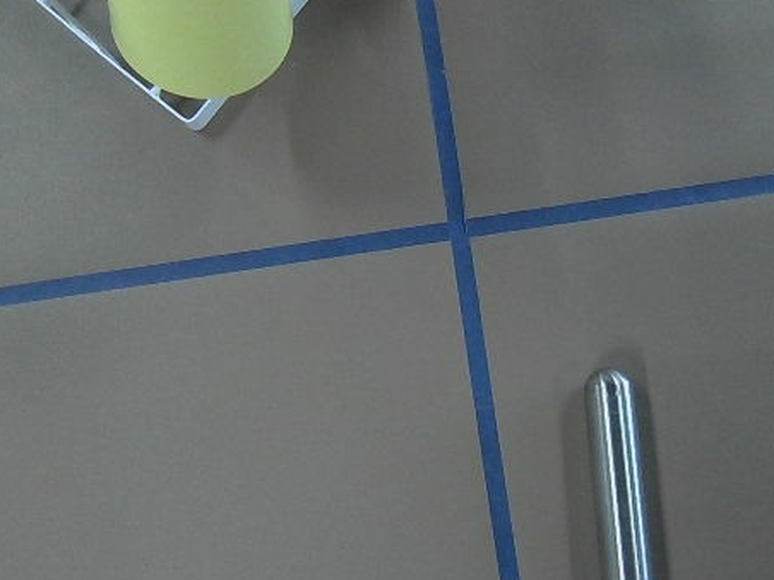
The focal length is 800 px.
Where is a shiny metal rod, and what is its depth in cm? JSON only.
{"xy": [612, 413], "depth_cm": 38.8}
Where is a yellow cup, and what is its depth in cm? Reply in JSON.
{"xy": [197, 0], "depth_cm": 28.4}
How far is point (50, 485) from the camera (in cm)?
41.2
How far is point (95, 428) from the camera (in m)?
0.412
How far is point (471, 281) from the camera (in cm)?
41.0
